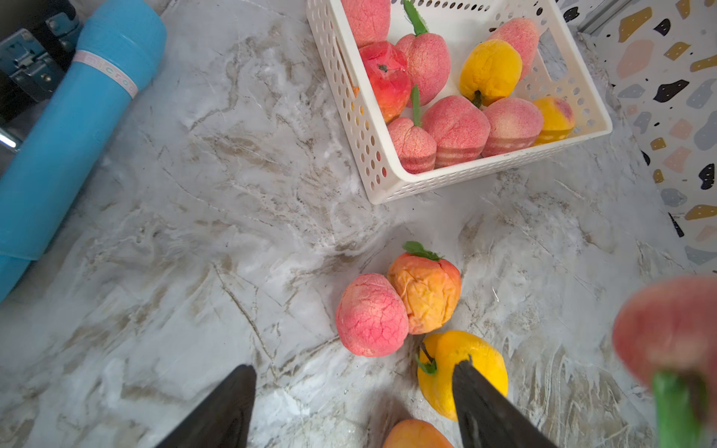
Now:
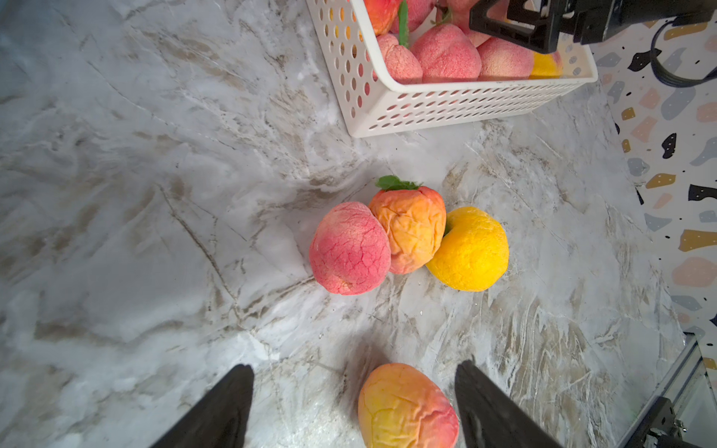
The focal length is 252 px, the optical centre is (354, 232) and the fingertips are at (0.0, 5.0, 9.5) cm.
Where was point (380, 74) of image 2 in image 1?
[395, 169]
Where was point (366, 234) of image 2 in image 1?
[385, 310]
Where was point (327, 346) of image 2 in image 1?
[352, 401]
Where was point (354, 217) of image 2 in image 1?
[373, 294]
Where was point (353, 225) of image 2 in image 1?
[373, 302]
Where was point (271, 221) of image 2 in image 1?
[302, 287]
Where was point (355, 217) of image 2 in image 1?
[375, 293]
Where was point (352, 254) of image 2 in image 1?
[373, 329]
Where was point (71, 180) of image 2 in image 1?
[149, 265]
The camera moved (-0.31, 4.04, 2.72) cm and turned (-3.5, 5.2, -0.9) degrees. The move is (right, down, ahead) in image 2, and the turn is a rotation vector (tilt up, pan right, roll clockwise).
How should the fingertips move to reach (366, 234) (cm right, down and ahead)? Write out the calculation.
Match in image 1: (385, 310)
Lens distortion: small, but non-square pixels can throw off triangulation
Depth by eye ≈ 16.7 cm
Right of the camera = (x - centre x) * depth / focal length = (366 - 354) * 16.7 / 252 = 0.8 cm
Down from the camera = (y - centre y) * depth / focal length = (234 - 232) * 16.7 / 252 = 0.1 cm
Offset = (right, down, depth) - fingertips = (0.8, 0.1, 16.7) - (0.0, 5.0, 9.5) = (0.8, -4.9, 7.2) cm
Between the fingers? no
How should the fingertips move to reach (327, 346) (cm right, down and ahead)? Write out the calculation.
Match in image 1: (352, 401)
Lens distortion: small, but non-square pixels can throw off triangulation
Depth by eye ≈ 20.5 cm
Right of the camera ≈ -2.2 cm
Down from the camera ≈ 8.6 cm
Offset = (right, down, depth) - fingertips = (-2.2, 8.6, 20.5) - (0.0, 5.0, 9.5) = (-2.2, 3.6, 11.0) cm
Between the fingers? no
